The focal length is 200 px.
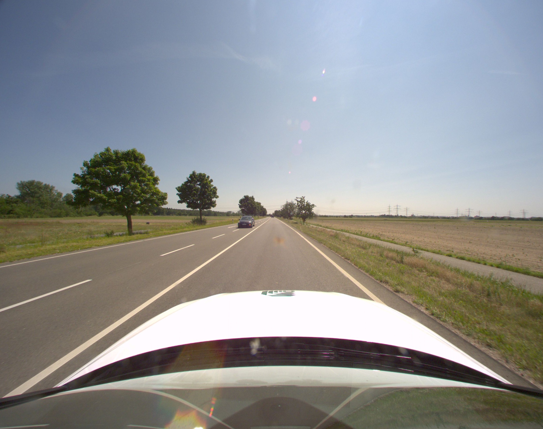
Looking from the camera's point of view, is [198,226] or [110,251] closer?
[110,251]

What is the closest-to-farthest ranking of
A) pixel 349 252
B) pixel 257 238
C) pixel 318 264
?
pixel 318 264 < pixel 349 252 < pixel 257 238

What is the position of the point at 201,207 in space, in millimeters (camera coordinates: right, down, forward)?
(-12532, -992, 34592)

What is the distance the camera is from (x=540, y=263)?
1149 cm

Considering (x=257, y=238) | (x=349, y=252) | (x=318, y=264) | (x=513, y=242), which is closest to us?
(x=318, y=264)

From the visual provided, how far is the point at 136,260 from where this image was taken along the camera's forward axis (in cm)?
698

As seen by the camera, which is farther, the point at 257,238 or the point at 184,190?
the point at 184,190

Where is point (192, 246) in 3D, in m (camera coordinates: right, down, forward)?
(-4.06, 1.62, 9.93)

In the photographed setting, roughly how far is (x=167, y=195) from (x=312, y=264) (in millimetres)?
17147

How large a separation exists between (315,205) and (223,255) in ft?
115

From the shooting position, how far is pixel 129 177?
1541 centimetres

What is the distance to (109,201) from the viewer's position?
14439mm

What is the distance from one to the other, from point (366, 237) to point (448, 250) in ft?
31.8

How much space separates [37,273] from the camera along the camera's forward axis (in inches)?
221

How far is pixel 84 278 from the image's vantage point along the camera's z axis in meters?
4.98

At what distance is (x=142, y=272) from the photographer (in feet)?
18.3

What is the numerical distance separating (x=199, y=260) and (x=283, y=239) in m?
6.55

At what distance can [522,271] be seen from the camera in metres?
9.44

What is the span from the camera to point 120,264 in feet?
21.1

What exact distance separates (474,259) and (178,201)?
3469 centimetres

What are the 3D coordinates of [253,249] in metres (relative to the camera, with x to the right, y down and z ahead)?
(-1.01, 1.63, 9.27)

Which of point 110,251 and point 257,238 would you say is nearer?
point 110,251

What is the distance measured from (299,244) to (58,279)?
846cm
